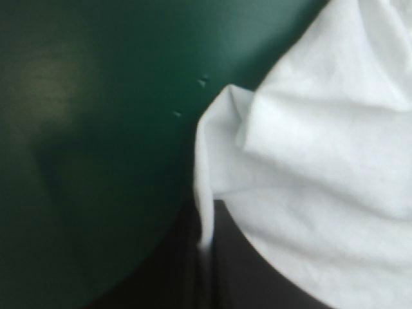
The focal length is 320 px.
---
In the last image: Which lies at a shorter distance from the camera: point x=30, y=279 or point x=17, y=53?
point x=17, y=53
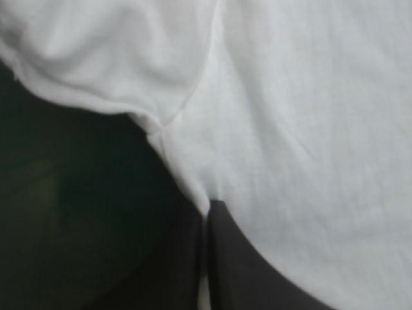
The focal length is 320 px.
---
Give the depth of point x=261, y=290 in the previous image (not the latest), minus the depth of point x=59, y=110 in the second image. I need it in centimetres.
-4.1
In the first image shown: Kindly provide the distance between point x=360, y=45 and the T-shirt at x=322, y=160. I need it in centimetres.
3.8
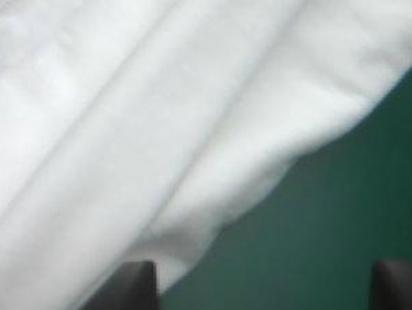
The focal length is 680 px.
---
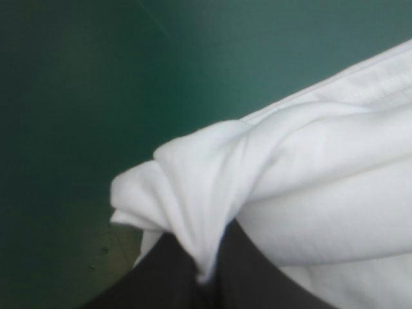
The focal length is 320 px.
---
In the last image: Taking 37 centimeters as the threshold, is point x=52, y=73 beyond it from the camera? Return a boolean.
false
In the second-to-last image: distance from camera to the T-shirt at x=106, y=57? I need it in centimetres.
25.2
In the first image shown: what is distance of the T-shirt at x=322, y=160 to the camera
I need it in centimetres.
10.8
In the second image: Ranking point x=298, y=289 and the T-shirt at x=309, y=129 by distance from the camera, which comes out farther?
T-shirt at x=309, y=129
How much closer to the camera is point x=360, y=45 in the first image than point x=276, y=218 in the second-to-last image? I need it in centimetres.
17.1
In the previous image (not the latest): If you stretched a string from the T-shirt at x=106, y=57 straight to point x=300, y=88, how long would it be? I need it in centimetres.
7.6
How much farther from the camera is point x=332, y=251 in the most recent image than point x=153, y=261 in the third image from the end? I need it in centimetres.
6.9
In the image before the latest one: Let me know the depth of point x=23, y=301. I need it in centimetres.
21.7
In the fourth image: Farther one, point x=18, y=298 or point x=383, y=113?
point x=18, y=298
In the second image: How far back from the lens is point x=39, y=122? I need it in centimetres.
10.5
